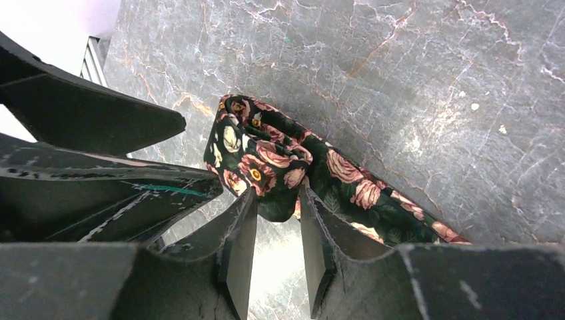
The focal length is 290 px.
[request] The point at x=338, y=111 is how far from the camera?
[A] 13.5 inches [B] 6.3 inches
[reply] [B] 6.3 inches
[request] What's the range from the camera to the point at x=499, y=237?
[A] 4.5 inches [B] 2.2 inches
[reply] [A] 4.5 inches
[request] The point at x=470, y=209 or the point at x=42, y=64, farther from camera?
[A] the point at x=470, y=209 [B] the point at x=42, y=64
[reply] [B] the point at x=42, y=64
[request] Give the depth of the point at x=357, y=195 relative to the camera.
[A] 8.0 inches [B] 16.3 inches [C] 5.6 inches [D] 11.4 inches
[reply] [C] 5.6 inches
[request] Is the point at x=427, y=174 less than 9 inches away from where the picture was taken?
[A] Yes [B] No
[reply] [A] Yes
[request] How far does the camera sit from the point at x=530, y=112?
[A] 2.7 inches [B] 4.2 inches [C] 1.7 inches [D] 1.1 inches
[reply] [B] 4.2 inches
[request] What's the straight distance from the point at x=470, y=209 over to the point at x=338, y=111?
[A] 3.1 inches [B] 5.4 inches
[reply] [A] 3.1 inches
